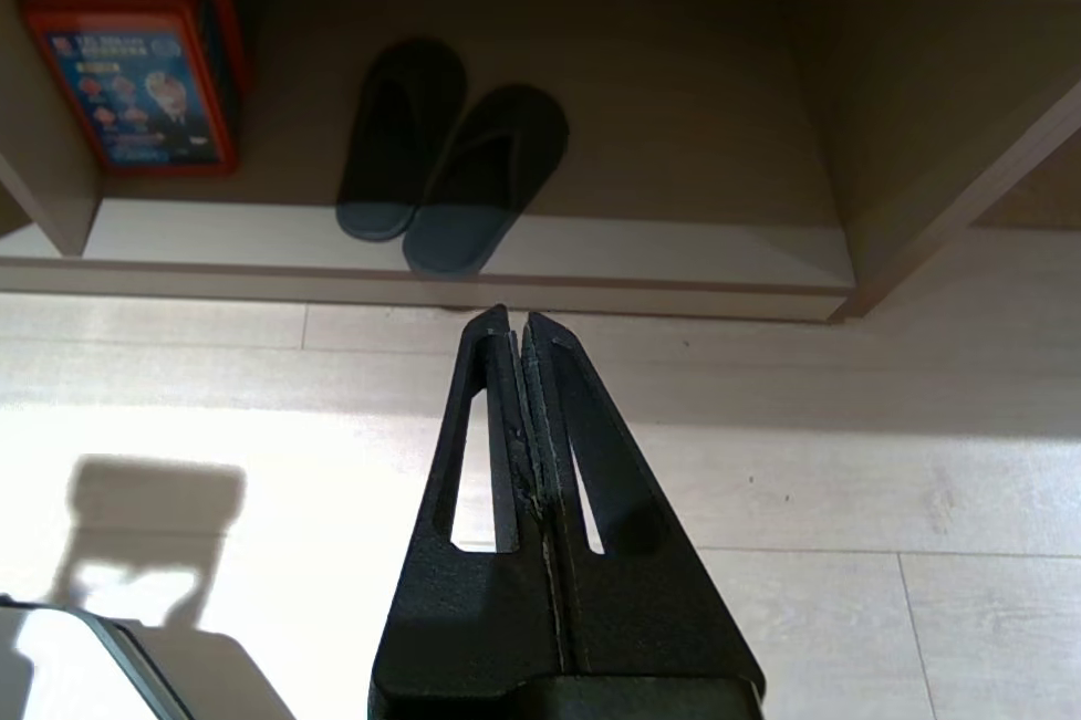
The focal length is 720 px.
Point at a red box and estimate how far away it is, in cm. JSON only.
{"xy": [132, 22], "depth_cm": 59.4}
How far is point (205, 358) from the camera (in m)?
0.75
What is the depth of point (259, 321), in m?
0.77
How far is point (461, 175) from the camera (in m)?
0.75
